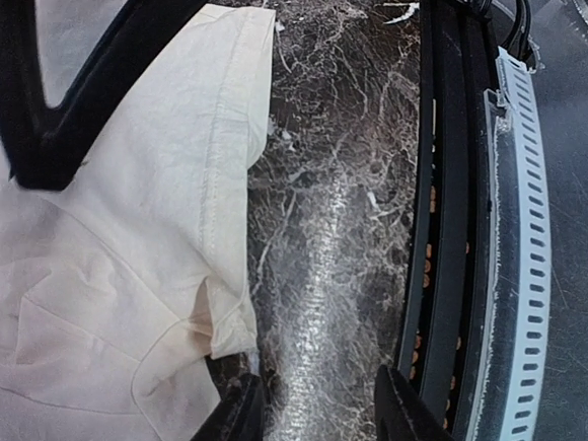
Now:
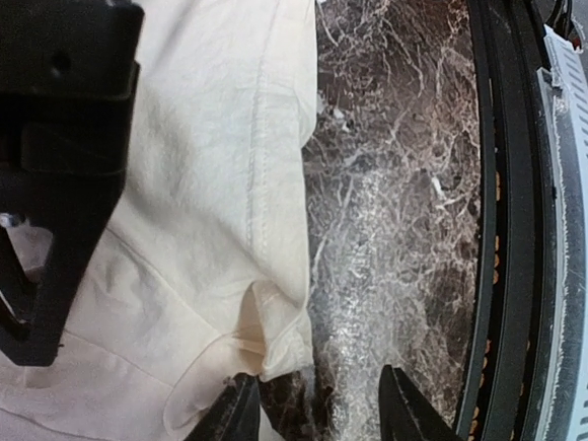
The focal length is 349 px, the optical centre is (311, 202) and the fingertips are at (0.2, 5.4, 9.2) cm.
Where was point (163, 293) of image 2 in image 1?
[134, 284]
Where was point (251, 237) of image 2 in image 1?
[202, 241]
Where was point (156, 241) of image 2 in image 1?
[129, 242]
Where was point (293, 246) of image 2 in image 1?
[235, 249]
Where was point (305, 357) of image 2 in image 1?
[247, 340]
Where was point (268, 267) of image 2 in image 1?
[215, 265]
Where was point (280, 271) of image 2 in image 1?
[224, 268]
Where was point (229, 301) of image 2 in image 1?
[187, 292]
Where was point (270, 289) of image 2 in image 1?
[217, 283]
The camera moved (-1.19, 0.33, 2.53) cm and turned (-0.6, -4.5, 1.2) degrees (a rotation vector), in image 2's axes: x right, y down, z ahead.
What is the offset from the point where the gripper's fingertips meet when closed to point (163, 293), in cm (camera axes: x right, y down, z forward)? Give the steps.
In image 1: (134, 284)
Lens distortion: too large to triangulate
Depth by eye: about 10.5 cm
Right of the camera: about -4.9 cm
Down from the camera: about 3.0 cm
From the fingertips = (right, down, depth) - fingertips = (-4.9, 3.0, 10.5) - (0.2, 5.4, 9.2) = (-5.1, -2.4, 1.3) cm
Between the fingers? no
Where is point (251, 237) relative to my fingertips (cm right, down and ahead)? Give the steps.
In image 1: (202, 241)
Lens distortion: too large to triangulate
Depth by eye: about 9.3 cm
Right of the camera = (x - centre x) * depth / focal length = (251 - 311) * 9.3 / 349 = -1.6 cm
Down from the camera = (y - centre y) * depth / focal length = (237 - 202) * 9.3 / 349 = 0.9 cm
From the fingertips = (right, down, depth) - fingertips = (-1.6, 0.9, 9.3) - (0.2, 5.4, 9.2) = (-1.8, -4.5, 0.1) cm
Between the fingers? no
